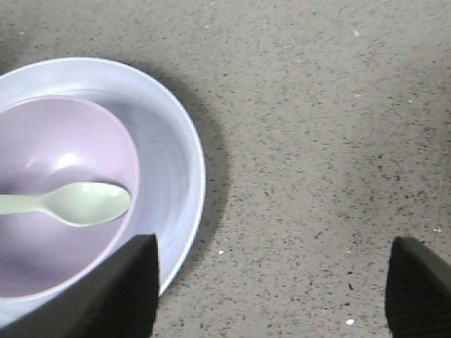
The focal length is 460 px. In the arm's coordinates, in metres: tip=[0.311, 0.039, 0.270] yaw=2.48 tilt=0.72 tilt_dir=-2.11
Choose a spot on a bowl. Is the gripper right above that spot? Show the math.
Bowl: pixel (42, 145)
Where the gripper would land: (300, 300)
Gap right in the picture ≈ -0.196 m
Gap up in the picture ≈ 0.111 m
Picture right, in the arm's axes = (cos(yaw), sin(yaw)) = (cos(2.48), sin(2.48)) = (-0.789, 0.614)
Picture up, in the arm's axes = (-sin(yaw), cos(yaw)) = (-0.614, -0.789)
Move = gap right * picture right + gap up * picture up = -0.196 * (-0.789, 0.614) + 0.111 * (-0.614, -0.789) = (0.086, -0.208) m
New position = tip + move = (0.311, 0.039) + (0.086, -0.208) = (0.397, -0.169) m
Length of the move = sqrt(0.086^2 + (-0.208)^2) = 0.225 m
Lined up (within 0.02 m)? 0.225 >= 0.02, so no
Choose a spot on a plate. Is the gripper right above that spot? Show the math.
Plate: pixel (168, 208)
Where the gripper would land: (300, 300)
Gap right in the picture ≈ -0.096 m
Gap up in the picture ≈ 0.063 m
Picture right, in the arm's axes = (cos(yaw), sin(yaw)) = (cos(2.48), sin(2.48)) = (-0.789, 0.614)
Picture up, in the arm's axes = (-sin(yaw), cos(yaw)) = (-0.614, -0.789)
Move = gap right * picture right + gap up * picture up = -0.096 * (-0.789, 0.614) + 0.063 * (-0.614, -0.789) = (0.037, -0.109) m
New position = tip + move = (0.311, 0.039) + (0.037, -0.109) = (0.348, -0.070) m
Length of the move = sqrt(0.037^2 + (-0.109)^2) = 0.115 m
Lined up (within 0.02 m)? 0.115 >= 0.02, so no
